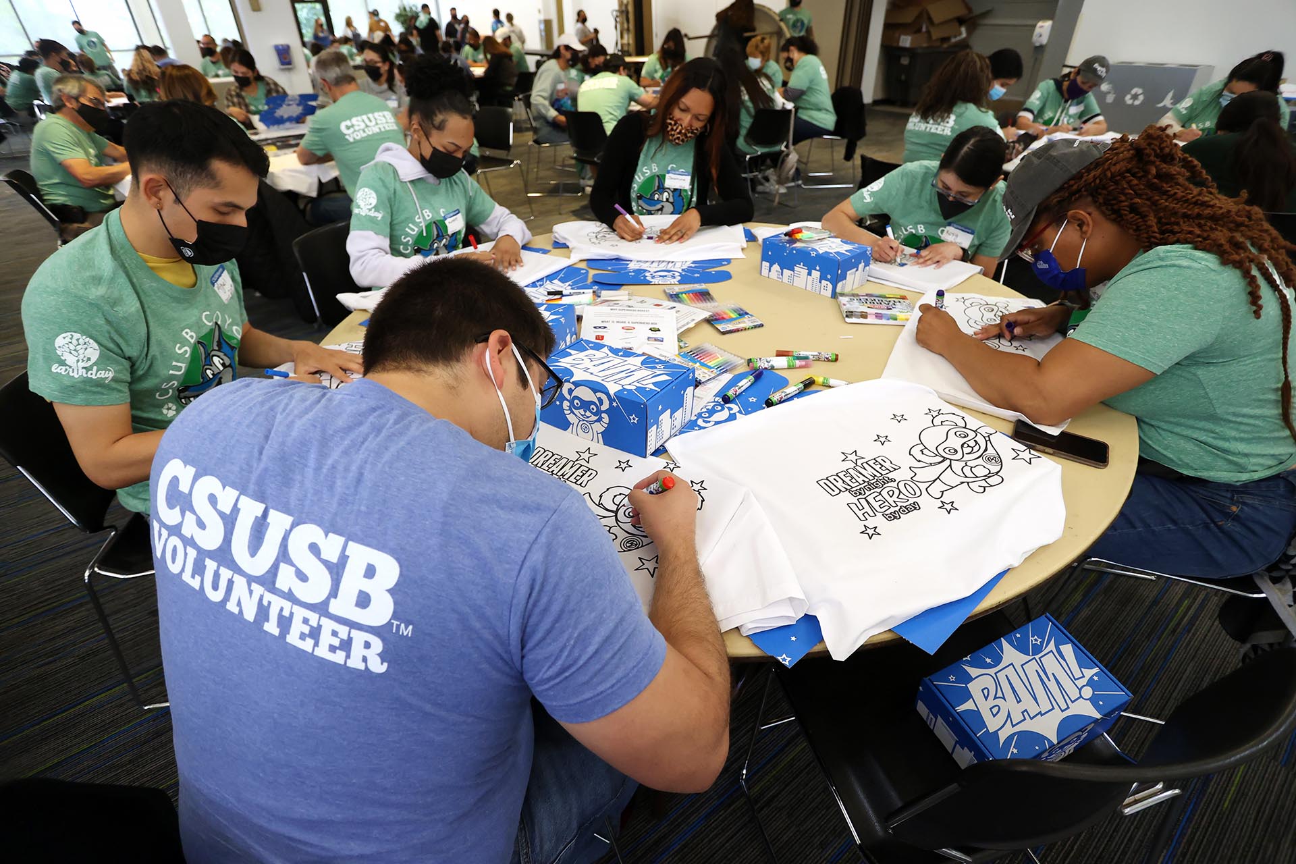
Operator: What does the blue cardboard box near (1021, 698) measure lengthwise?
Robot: approximately 9.8 inches
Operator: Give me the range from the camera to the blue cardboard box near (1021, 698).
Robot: approximately 37.2 inches
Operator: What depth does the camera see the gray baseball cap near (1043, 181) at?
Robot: approximately 46.7 inches
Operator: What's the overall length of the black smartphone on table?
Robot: approximately 5.3 inches
